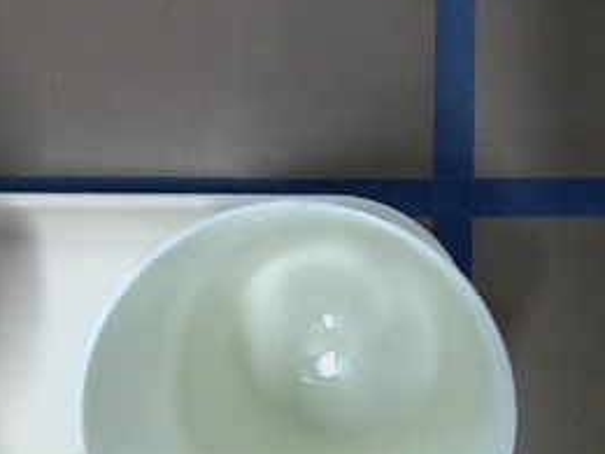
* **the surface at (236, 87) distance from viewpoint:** 273 mm
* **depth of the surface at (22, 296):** 281 mm
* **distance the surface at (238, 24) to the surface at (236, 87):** 15 mm
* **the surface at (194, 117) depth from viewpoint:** 275 mm
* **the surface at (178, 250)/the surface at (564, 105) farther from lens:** the surface at (564, 105)
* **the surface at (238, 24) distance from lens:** 273 mm
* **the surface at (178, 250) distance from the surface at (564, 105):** 113 mm
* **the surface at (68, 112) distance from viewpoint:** 279 mm
